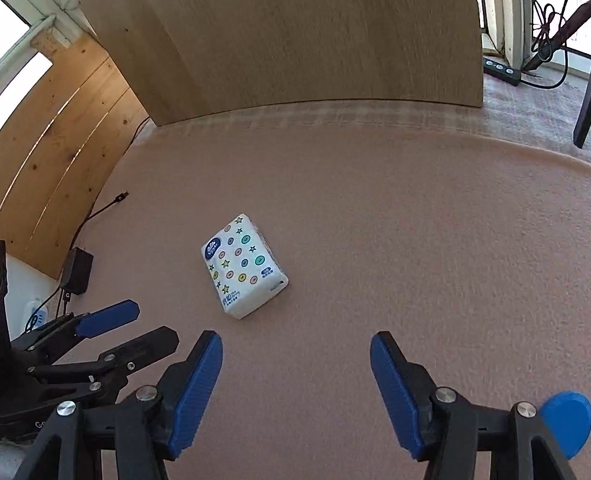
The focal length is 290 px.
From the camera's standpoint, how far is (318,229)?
0.805 feet

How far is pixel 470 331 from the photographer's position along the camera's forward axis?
16.1 centimetres

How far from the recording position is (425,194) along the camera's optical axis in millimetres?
219

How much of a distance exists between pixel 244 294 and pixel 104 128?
1.683 ft

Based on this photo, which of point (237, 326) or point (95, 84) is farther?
point (95, 84)

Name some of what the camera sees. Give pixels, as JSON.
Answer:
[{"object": "blue round lid", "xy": [571, 421]}]

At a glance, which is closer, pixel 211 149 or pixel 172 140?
pixel 211 149

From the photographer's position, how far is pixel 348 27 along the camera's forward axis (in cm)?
23.3

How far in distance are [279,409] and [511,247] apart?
0.682ft

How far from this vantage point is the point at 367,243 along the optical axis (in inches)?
8.71

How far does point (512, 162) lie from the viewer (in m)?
0.196

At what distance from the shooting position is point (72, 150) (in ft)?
1.398

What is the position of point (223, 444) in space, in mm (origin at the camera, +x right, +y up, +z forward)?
(-59, -163, 189)

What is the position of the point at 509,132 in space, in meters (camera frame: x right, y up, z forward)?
(0.203, 0.107, 0.211)

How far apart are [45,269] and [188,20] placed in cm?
49.3

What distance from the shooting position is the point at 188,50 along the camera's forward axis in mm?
325

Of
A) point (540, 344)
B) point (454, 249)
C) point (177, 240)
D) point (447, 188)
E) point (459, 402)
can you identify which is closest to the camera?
point (459, 402)

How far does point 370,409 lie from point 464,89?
0.296m
